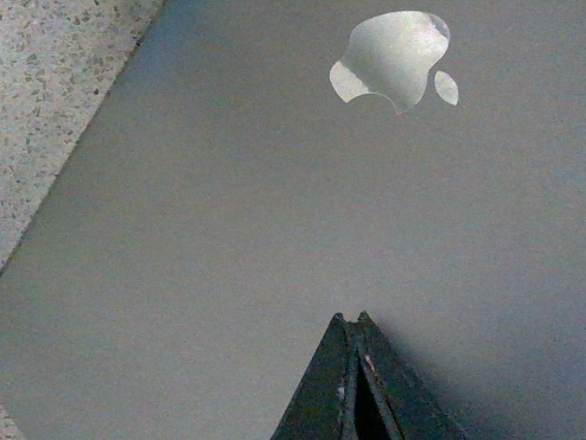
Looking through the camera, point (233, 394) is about 0.11 metres away.
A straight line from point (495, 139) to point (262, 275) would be 0.06 metres long.
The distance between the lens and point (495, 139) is 0.09 metres.
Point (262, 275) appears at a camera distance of 0.11 metres.
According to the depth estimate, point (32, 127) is 0.19 metres from the camera.
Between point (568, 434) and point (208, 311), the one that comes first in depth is point (568, 434).
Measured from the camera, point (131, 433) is 0.14 metres away.
